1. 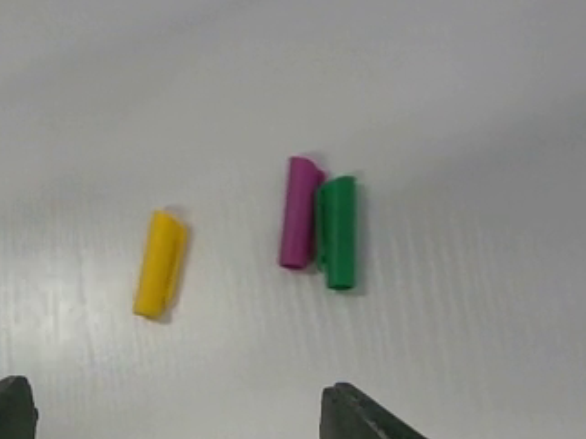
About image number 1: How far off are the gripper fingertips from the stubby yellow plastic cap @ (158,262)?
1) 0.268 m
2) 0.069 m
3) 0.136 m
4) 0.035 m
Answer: 3)
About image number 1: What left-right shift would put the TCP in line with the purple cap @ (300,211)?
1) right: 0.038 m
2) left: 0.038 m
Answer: 1)
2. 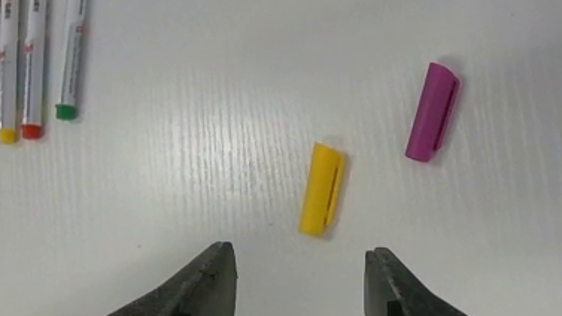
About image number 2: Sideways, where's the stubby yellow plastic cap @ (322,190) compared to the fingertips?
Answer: Right: 0.003 m.
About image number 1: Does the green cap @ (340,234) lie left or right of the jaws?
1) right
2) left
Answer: 1)
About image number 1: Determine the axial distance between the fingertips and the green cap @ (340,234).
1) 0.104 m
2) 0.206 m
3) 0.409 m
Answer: 1)
